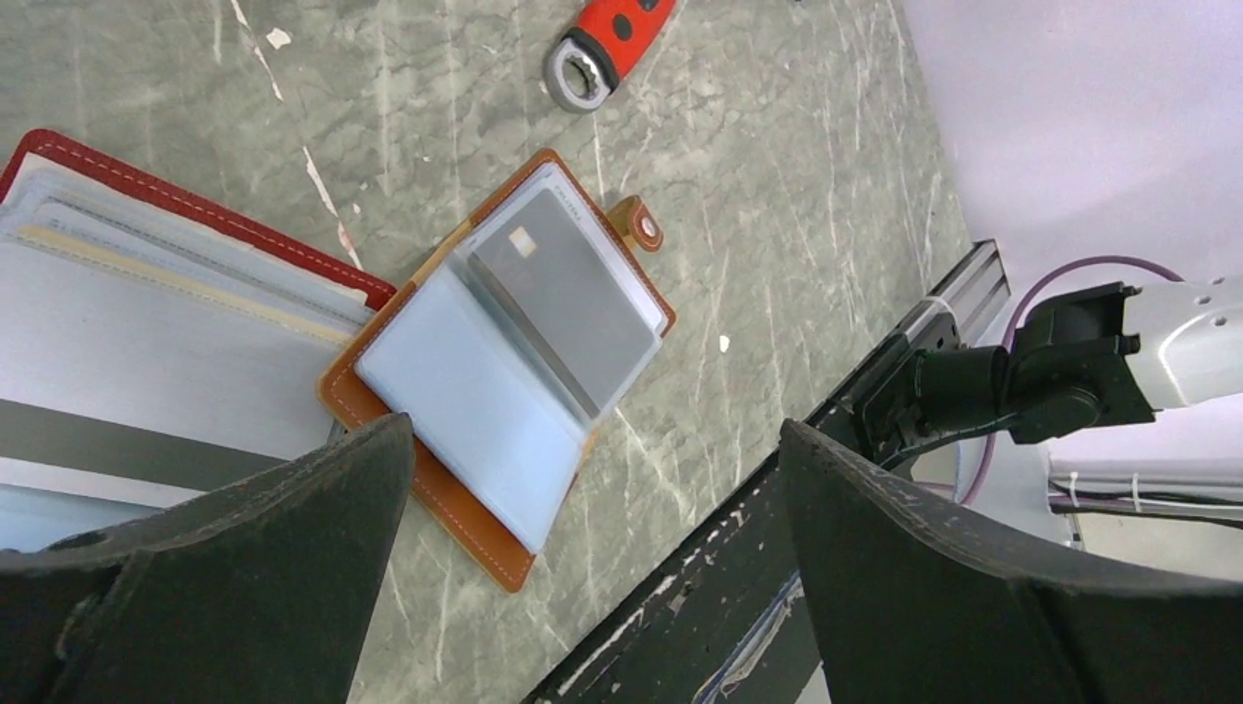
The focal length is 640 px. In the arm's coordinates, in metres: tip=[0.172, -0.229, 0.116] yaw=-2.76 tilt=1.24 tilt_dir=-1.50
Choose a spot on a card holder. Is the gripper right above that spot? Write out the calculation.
Card holder: pixel (499, 550)
Spot straight below the gripper: (441, 448)
Error right in the picture ~ 0.029 m
Error up in the picture ~ -0.033 m
Picture right, in the arm's axes = (cos(yaw), sin(yaw)) = (cos(-2.76), sin(-2.76)) = (-0.928, -0.372)
Picture up, in the arm's axes = (-sin(yaw), cos(yaw)) = (0.372, -0.928)
Move = error right * picture right + error up * picture up = 0.029 * (-0.928, -0.372) + (-0.033) * (0.372, -0.928) = (-0.039, 0.020) m
Target = tip + move = (0.172, -0.229) + (-0.039, 0.020) = (0.133, -0.209) m
Distance to move = sqrt((-0.039)**2 + 0.020**2) = 0.044 m
Lined up (within 0.02 m)? 0.044 >= 0.02, so no
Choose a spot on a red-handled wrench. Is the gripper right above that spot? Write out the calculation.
Red-handled wrench: pixel (601, 47)
Spot straight below the gripper: (441, 448)
Error right in the picture ~ 0.067 m
Error up in the picture ~ 0.191 m
Picture right, in the arm's axes = (cos(yaw), sin(yaw)) = (cos(-2.76), sin(-2.76)) = (-0.928, -0.372)
Picture up, in the arm's axes = (-sin(yaw), cos(yaw)) = (0.372, -0.928)
Move = error right * picture right + error up * picture up = 0.067 * (-0.928, -0.372) + 0.191 * (0.372, -0.928) = (0.009, -0.202) m
Target = tip + move = (0.172, -0.229) + (0.009, -0.202) = (0.181, -0.431) m
Distance to move = sqrt(0.009**2 + (-0.202)**2) = 0.202 m
Lined up (within 0.02 m)? 0.202 >= 0.02, so no
